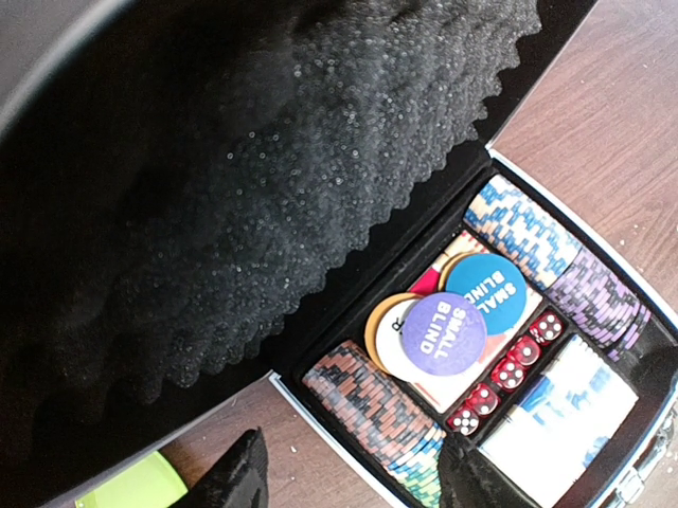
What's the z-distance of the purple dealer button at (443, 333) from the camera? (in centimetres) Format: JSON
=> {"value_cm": 18.7}
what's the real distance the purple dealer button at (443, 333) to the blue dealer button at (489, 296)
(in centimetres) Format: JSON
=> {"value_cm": 3.5}
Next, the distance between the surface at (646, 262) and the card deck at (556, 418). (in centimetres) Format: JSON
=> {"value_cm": 14.3}
